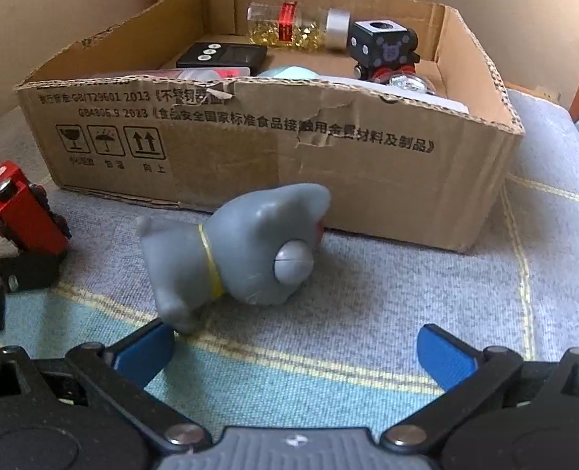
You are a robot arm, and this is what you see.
<question>how far away is the train at x=19, y=211 from the camera in this shot</question>
<answer>The train at x=19, y=211 sits 5.6 inches from the camera.</answer>
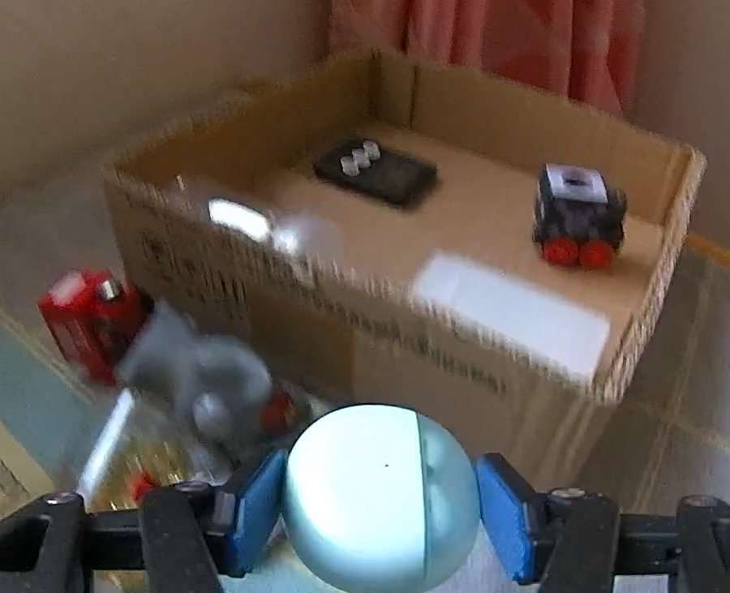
<question>how far away is the pale blue egg-shaped case at x=379, y=509 from the camera in this shot</question>
<answer>The pale blue egg-shaped case at x=379, y=509 sits 4.6 inches from the camera.</answer>
